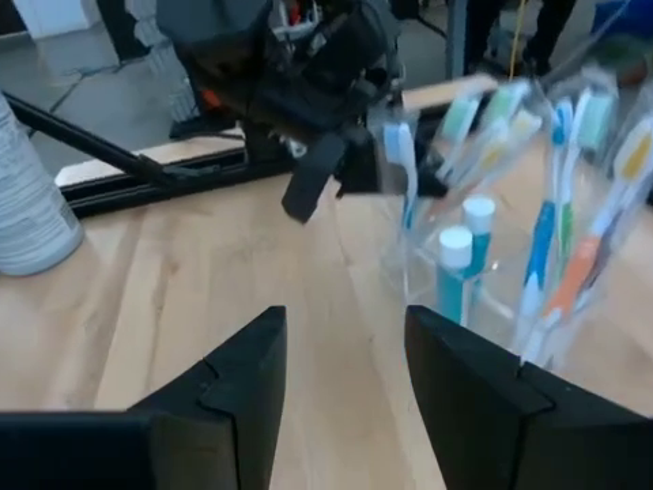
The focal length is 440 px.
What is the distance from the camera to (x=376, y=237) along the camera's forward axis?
1.544ft

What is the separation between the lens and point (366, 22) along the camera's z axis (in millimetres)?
272

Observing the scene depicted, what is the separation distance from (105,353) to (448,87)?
2.099 feet

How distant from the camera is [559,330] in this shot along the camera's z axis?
26.9 cm

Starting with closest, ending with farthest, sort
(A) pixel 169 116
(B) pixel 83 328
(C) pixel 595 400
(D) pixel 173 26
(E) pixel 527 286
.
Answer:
(C) pixel 595 400 < (D) pixel 173 26 < (E) pixel 527 286 < (B) pixel 83 328 < (A) pixel 169 116

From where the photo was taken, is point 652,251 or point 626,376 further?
point 652,251

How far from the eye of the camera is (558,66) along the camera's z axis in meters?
2.71

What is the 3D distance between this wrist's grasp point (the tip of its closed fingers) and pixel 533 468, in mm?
57

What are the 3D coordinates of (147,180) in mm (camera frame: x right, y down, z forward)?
(-241, -87, 579)

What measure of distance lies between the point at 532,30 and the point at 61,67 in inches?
157.82

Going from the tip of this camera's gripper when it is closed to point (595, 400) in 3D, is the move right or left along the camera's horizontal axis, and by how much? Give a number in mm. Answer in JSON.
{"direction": "right", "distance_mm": 33}

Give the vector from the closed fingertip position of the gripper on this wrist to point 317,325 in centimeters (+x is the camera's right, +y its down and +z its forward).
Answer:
(-1.3, 5.2, 27.7)

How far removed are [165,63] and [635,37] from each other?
276.0 centimetres

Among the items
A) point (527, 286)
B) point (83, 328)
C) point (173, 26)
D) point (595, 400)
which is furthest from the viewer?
point (83, 328)

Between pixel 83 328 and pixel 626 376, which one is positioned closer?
pixel 626 376

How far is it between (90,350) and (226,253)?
16.6 cm

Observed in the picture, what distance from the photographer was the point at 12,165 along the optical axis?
44.2cm

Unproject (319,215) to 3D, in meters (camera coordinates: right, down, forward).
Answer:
(-0.009, -0.034, 0.515)

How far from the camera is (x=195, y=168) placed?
2.037 ft

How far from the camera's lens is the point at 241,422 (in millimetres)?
61

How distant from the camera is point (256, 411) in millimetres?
69

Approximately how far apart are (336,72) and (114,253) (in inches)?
14.33

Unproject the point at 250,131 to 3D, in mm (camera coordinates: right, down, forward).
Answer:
(-100, -149, 574)

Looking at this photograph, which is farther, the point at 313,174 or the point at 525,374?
the point at 313,174

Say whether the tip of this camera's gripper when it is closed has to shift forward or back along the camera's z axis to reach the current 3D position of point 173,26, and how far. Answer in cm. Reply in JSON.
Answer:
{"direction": "forward", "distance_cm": 12.4}

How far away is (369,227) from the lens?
1.591 feet
